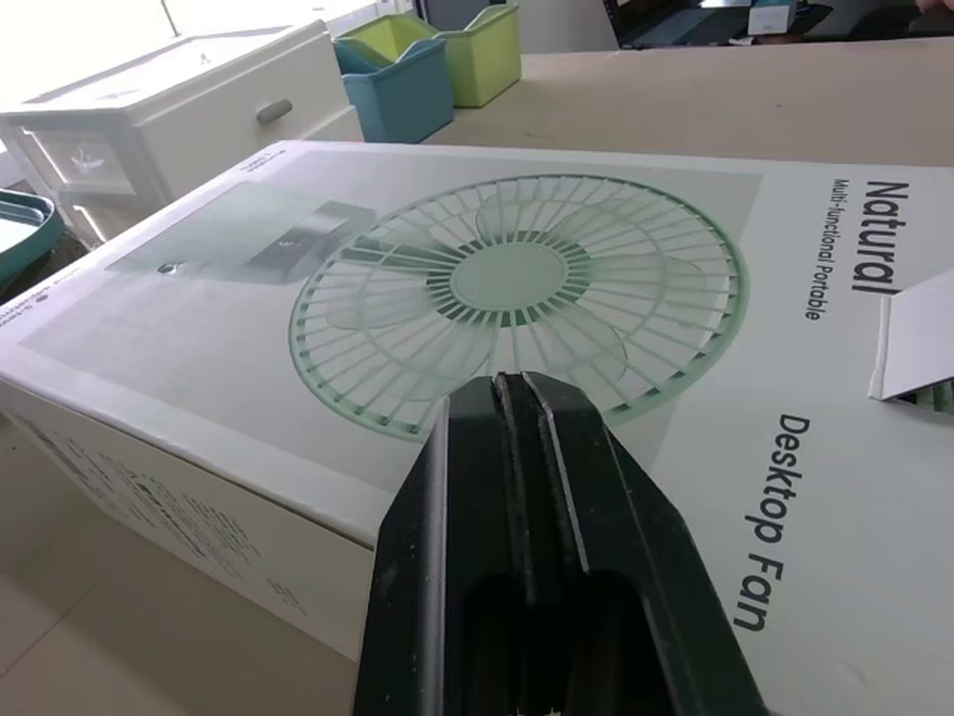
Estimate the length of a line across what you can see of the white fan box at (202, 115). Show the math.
True size: about 21.1 cm
Edge pixels: (31, 183), (336, 63)
Size in the image = sqrt((336 - 31)^2 + (183 - 63)^2) = 328 px
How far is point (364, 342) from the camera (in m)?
0.134
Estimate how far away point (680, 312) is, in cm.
12.4
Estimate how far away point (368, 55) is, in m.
0.514
